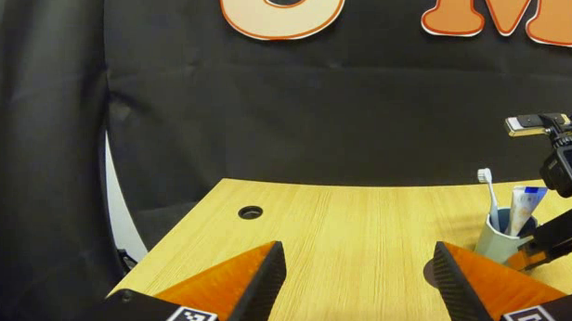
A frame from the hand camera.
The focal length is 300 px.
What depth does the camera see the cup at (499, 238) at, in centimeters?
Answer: About 33.6 cm from the camera.
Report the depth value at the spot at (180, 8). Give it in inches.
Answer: Looks like 22.9 in.
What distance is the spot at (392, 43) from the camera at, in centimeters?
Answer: 49.5 cm from the camera.
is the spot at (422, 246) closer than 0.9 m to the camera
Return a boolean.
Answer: True
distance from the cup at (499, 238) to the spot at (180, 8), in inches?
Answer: I'd say 31.7 in.
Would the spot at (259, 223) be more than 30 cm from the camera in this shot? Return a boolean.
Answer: True
